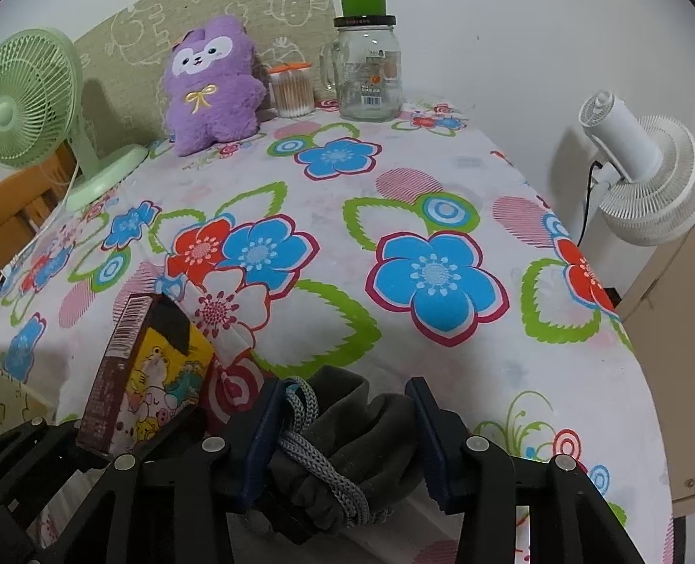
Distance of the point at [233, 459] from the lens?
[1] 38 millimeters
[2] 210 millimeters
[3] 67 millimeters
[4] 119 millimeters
3
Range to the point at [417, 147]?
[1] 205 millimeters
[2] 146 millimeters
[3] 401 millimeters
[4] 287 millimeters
4
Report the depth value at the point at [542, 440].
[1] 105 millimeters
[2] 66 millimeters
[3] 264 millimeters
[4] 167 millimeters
1
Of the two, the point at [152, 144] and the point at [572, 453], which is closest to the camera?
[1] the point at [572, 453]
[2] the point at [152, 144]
1
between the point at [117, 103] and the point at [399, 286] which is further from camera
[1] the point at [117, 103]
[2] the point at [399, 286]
1
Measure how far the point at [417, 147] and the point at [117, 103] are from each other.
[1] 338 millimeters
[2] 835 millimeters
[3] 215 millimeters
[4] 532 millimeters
4
